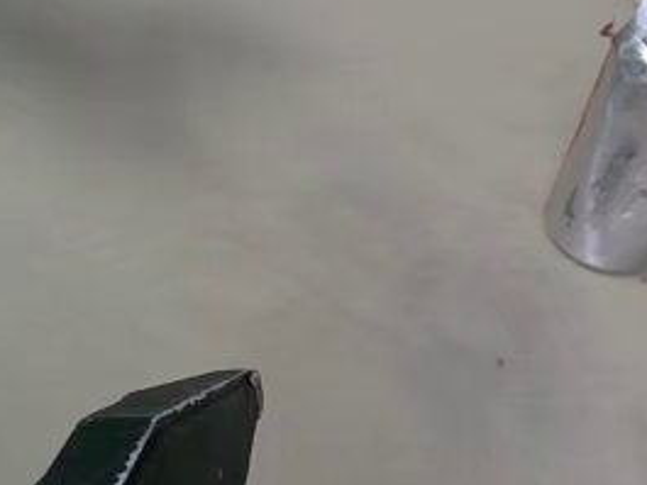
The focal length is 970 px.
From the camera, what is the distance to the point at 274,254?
0.346 m

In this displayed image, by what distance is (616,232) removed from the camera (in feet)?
1.166

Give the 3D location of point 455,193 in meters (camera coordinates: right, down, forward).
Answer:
(0.053, -0.019, 0.387)

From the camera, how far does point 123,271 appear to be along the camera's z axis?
32.9cm

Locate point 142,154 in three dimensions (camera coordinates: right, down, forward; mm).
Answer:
(-64, -32, 372)

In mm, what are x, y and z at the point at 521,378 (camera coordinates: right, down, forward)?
(67, 47, 322)

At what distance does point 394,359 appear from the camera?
320 mm

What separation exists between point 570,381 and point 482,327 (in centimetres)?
3.6

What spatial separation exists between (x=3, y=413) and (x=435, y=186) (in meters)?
0.184

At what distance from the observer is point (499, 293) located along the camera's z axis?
350 millimetres

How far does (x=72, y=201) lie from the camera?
34.9cm

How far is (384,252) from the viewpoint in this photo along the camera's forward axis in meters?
0.356

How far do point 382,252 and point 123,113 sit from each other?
114 mm

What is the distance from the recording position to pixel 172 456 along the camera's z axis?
7.9 centimetres

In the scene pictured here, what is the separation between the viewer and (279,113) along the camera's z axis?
1.324ft
